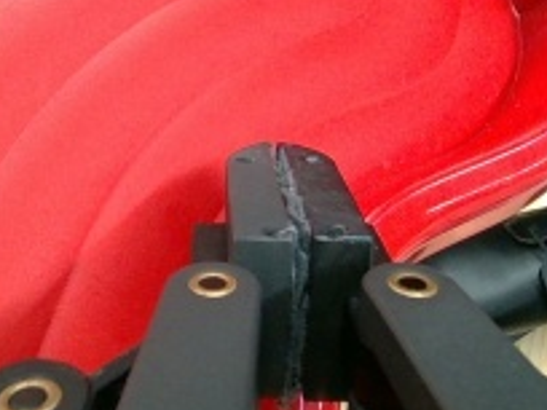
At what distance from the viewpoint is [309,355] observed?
3.34 inches

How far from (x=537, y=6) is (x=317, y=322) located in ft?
0.447

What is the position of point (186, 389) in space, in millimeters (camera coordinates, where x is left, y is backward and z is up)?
(8, -56, -18)

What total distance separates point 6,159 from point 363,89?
0.272 feet

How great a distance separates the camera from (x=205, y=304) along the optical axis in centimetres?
6.8

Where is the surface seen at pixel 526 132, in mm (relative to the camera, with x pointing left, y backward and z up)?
(-58, -139, 17)

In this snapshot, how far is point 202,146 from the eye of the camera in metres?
0.119

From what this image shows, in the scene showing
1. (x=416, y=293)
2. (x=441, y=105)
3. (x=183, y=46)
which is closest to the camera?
(x=416, y=293)

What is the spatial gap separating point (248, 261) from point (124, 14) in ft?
0.218

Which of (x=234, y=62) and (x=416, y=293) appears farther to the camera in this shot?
(x=234, y=62)

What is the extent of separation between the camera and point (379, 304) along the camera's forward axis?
0.233 ft

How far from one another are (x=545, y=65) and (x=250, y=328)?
0.134 m

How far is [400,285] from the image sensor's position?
7.7cm

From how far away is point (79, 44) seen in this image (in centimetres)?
11.1

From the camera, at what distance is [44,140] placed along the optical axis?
10.5 centimetres

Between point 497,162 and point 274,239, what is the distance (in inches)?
2.90

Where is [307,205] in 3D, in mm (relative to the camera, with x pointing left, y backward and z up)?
(-5, -88, 0)

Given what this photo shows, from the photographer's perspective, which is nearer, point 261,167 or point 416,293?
point 416,293

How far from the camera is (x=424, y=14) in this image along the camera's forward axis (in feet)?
0.515

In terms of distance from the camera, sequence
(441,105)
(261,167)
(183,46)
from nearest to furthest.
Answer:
(261,167) < (183,46) < (441,105)

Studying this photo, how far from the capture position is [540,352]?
477 millimetres
